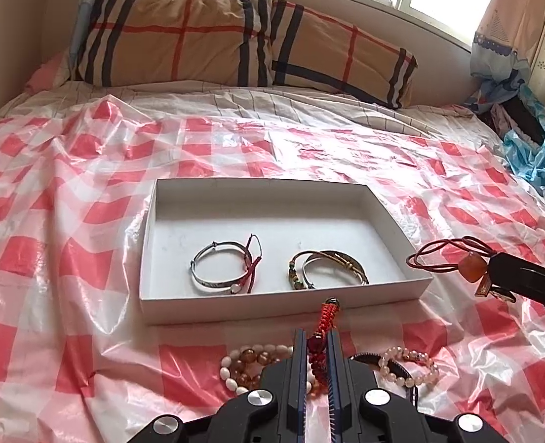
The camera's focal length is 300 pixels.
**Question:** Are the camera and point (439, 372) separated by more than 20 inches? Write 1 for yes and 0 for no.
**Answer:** 0

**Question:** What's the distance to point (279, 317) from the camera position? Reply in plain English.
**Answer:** Somewhere near 10.3 inches.

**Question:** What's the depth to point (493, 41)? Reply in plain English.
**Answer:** Roughly 36.3 inches from the viewpoint.

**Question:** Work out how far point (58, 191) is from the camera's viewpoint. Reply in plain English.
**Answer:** The depth is 12.4 inches.

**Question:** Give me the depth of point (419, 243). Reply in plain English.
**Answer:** Estimated at 14.2 inches.

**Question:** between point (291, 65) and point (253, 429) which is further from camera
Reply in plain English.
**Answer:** Point (291, 65) is further.

